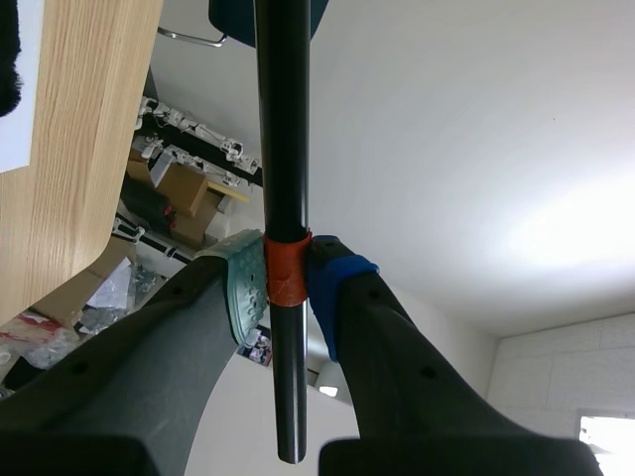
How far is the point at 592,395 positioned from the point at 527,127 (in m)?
1.41

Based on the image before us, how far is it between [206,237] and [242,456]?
120.5 cm

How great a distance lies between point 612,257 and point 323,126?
49.62 inches

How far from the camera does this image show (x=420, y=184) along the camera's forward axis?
5.233 ft

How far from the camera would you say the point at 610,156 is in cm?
115.7

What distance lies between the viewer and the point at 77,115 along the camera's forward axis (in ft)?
1.23

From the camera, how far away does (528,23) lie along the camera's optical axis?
0.94m

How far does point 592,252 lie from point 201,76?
1717 mm

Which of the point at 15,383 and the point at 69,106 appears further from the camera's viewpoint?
the point at 15,383

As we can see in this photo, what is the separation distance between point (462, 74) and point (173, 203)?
155.1 centimetres

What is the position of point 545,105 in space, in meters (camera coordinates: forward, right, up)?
(1.099, 0.634, 0.373)

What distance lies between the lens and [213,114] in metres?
1.71

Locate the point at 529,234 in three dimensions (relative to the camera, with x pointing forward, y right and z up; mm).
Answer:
(1597, 851, 5)

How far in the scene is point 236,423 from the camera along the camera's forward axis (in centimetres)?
208.3

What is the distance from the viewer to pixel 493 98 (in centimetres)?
114.2

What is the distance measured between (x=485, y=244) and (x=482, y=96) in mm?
816

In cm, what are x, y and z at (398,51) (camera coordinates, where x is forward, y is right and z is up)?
(112.9, 21.8, 54.1)

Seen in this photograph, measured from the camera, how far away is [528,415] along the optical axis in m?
2.10

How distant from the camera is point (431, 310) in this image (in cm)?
256.7

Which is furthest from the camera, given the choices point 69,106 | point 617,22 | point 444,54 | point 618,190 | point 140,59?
point 618,190

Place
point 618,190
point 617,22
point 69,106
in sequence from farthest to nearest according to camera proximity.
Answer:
1. point 618,190
2. point 617,22
3. point 69,106

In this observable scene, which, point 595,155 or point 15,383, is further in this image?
point 15,383
